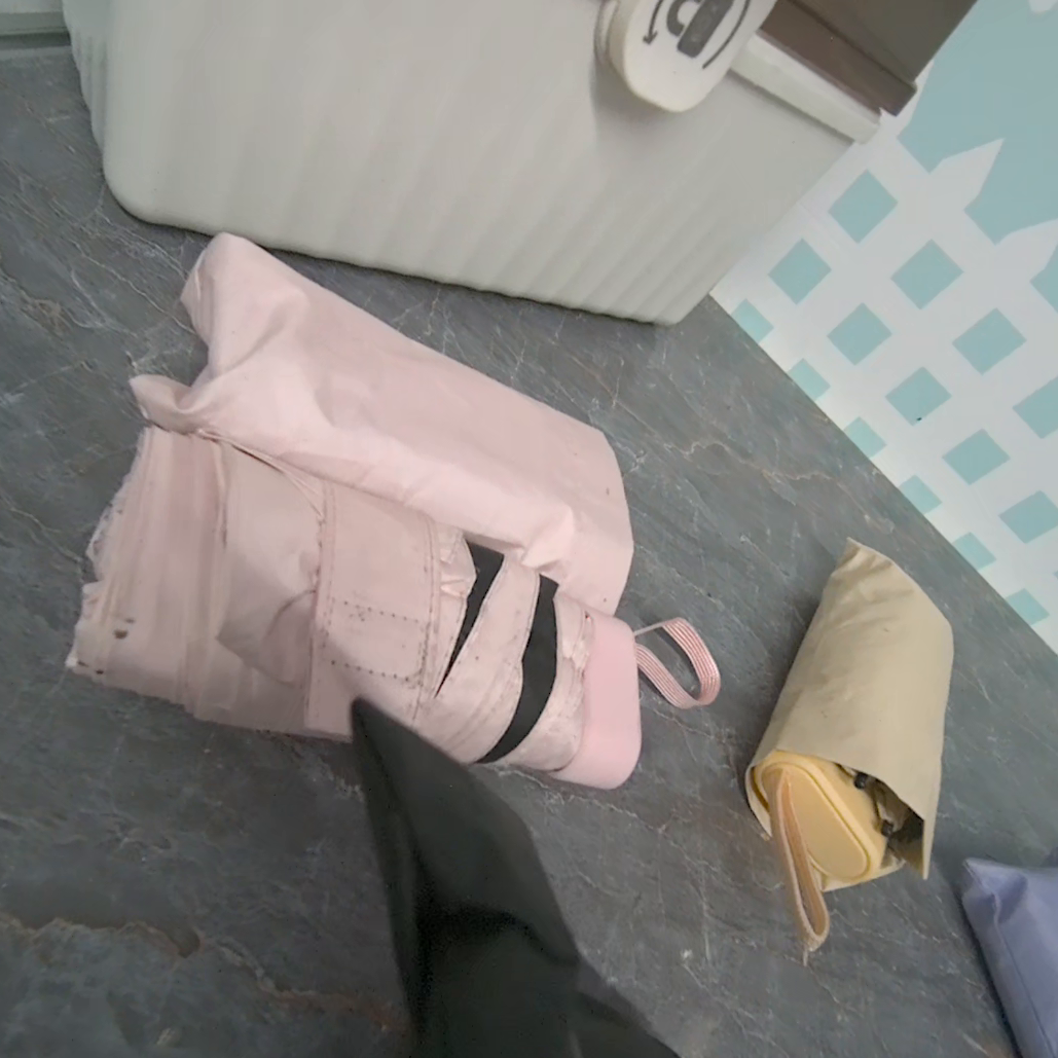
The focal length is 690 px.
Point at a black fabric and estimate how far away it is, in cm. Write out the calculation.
Location: (540, 651)
Opposite edges: (504, 757), (555, 605)
Size in pixels = √((555 − 504)² + (757 − 605)²) = 160 px
Physical size ≈ 4.3 cm
Depth = focal length × physical size / size in pixels = 690 × 4.3 / 160 = 18.5 cm
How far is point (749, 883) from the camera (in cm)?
24.4
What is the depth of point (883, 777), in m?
0.231
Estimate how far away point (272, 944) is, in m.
0.159
